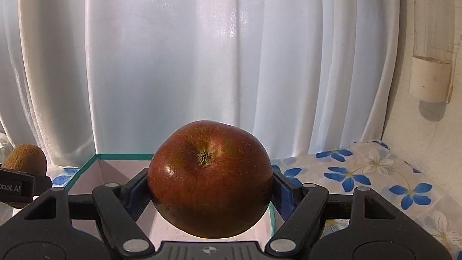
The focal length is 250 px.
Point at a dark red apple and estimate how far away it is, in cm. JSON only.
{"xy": [210, 178], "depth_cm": 10.0}
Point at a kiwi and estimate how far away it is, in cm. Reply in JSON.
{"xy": [24, 157], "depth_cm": 16.9}
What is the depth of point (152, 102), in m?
0.486
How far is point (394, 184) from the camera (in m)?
0.403
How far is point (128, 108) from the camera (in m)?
0.478
